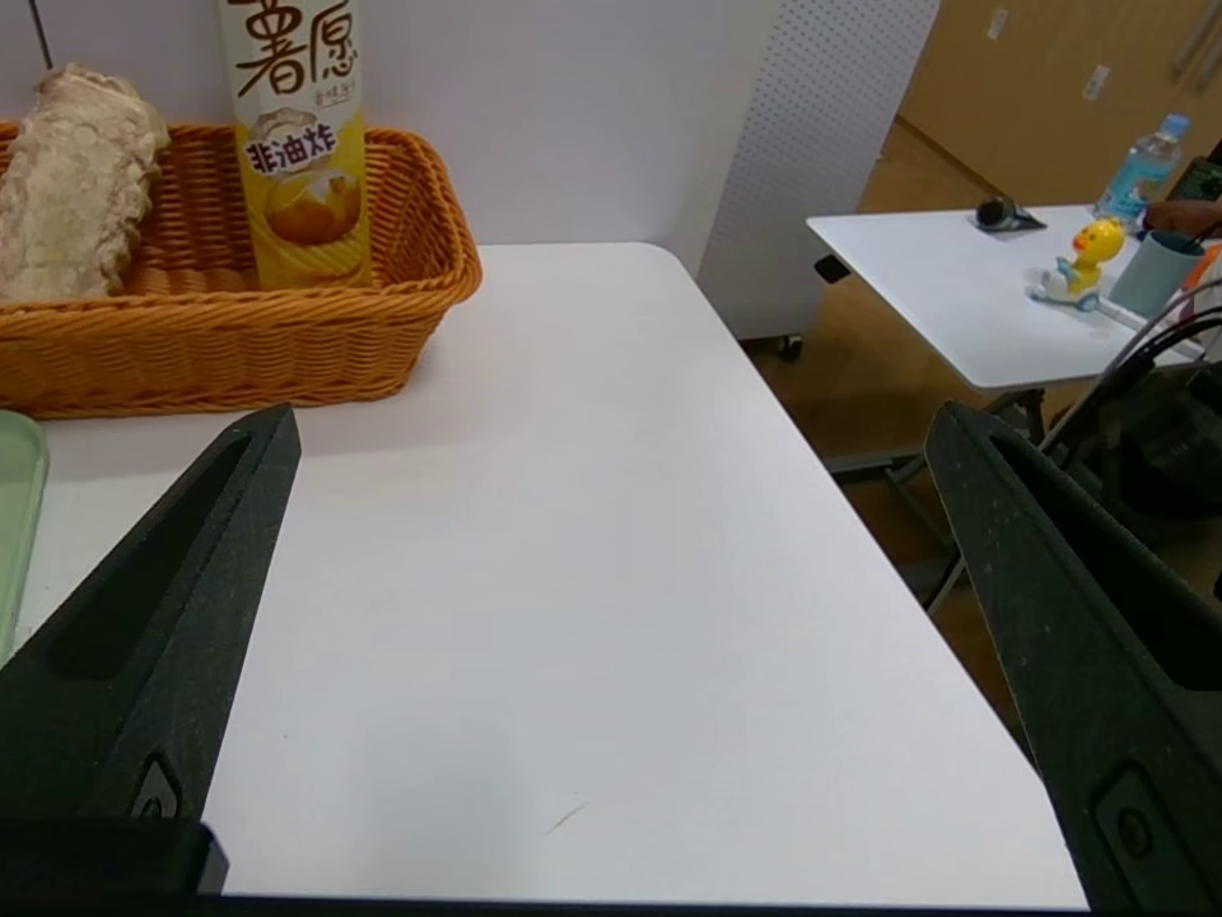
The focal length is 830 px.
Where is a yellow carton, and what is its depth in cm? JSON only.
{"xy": [313, 103], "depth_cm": 38.1}
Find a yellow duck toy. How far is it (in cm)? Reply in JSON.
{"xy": [1067, 284], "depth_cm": 115.7}
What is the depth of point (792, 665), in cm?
37.0
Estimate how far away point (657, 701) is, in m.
0.348
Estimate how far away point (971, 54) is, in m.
2.810
